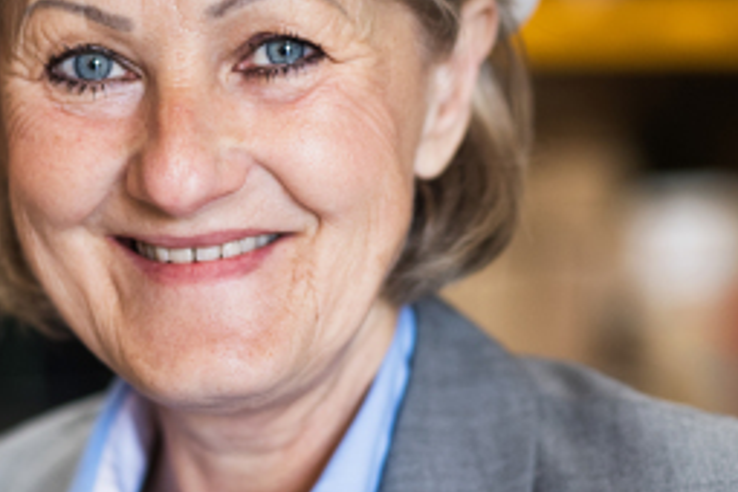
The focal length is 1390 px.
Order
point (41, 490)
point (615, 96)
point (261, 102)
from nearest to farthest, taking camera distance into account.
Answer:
point (261, 102), point (41, 490), point (615, 96)

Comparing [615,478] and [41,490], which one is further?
[41,490]

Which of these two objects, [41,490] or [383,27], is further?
[41,490]

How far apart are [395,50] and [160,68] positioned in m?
0.20

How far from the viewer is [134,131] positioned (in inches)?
43.4

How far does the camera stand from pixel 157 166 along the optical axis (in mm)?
1057

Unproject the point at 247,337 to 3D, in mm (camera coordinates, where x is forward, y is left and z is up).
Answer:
(1128, 98, -74)

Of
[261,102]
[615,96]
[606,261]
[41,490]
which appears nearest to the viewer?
[261,102]

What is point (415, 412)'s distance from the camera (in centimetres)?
124

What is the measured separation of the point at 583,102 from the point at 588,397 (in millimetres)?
2757

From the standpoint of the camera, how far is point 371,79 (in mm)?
1135

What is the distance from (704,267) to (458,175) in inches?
77.7

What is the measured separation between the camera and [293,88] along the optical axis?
3.62 ft

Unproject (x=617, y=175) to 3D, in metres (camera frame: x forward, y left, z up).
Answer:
(3.70, -0.63, 0.18)

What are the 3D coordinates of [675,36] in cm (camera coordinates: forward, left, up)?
(323, -68, 47)

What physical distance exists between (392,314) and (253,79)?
32cm

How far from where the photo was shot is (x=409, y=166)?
1211 mm

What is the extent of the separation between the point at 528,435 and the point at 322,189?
29cm

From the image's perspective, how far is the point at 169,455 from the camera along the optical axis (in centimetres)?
135

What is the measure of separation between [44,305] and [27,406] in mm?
4362

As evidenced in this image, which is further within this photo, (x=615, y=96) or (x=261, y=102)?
(x=615, y=96)

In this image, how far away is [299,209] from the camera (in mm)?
1124

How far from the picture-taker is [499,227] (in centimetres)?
137
